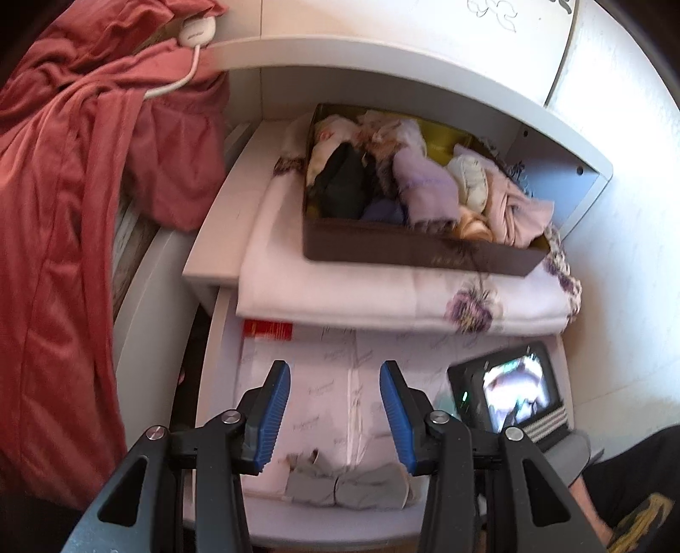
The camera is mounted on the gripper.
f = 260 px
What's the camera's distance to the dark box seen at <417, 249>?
0.219 meters.

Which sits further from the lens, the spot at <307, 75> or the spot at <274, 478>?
The spot at <307, 75>.

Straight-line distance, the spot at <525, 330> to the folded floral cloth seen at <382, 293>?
0.177 meters.

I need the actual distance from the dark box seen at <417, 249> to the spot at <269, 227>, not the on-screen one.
0.139 meters.

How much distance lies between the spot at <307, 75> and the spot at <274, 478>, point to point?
0.581 meters.

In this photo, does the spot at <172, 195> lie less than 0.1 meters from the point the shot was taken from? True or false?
False.

